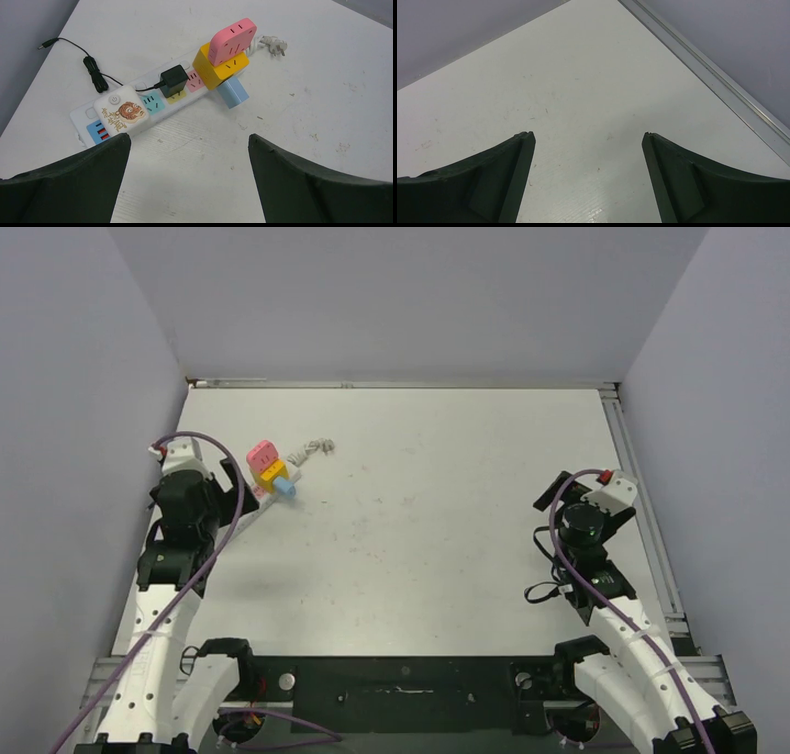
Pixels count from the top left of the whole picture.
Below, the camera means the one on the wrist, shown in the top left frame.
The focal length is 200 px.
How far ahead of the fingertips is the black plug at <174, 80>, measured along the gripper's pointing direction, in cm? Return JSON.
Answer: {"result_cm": 13.8}
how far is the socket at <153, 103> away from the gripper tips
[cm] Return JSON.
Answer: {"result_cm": 19.2}
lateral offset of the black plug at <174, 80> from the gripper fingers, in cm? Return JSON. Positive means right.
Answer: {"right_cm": -2.7}
